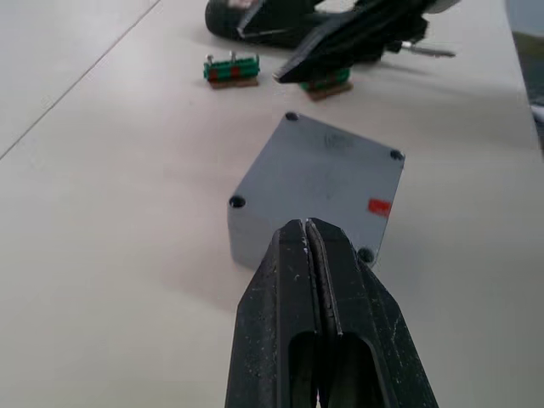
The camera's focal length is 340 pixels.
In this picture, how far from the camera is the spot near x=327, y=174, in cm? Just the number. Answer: 15.6
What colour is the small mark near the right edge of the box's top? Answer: The small mark is red.
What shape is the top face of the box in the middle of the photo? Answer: Roughly square
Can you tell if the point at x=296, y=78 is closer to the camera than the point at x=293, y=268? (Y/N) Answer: N
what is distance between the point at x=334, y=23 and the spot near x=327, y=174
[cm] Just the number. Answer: 7.5
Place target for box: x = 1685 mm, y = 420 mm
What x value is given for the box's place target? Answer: 1685 mm
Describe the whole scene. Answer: A box with holes at its corners sits on a pale work surface, with a closed black gripper in front of it. Behind the box are two small green items, a dark cylindrical object and another black tool or gripper reaching in from the top.
